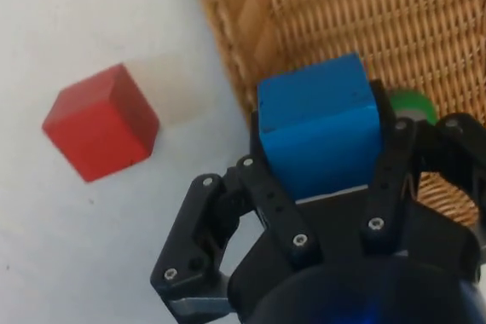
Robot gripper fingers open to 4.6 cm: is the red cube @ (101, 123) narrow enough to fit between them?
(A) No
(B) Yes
A
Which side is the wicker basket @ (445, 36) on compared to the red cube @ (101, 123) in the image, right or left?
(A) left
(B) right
B
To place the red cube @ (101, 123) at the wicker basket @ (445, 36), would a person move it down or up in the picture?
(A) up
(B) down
A
